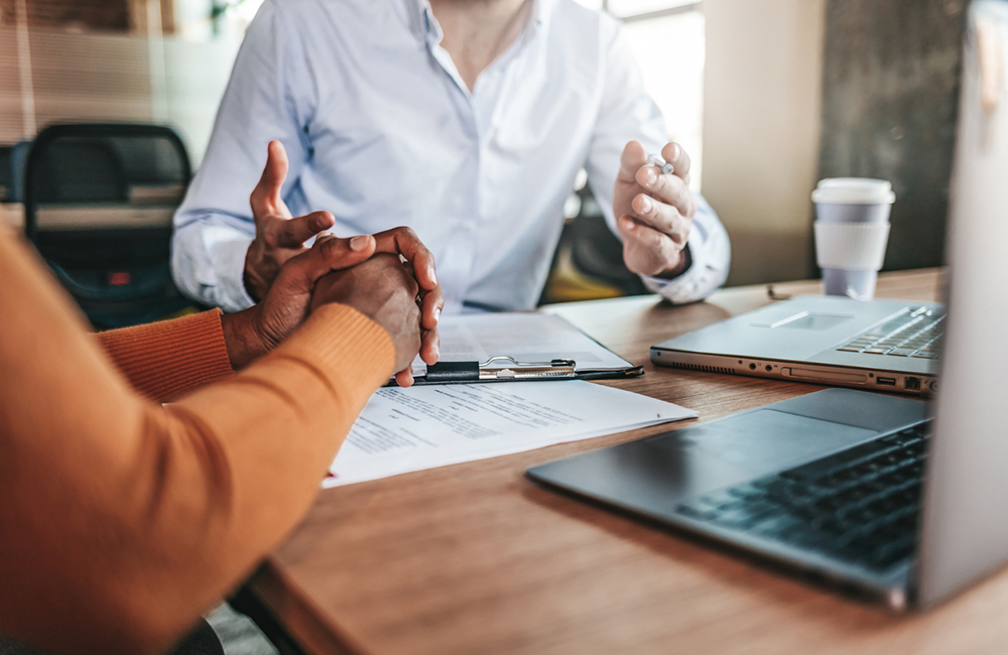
Operator: Camera-to-laptop keyboard located at (835, 502) range?
Robot: About 483mm
Operator: Camera-to-surface at (270, 402) range?
Robot: About 492mm
Operator: Camera-to-clipboard clip located at (499, 371) range?
Robot: About 734mm
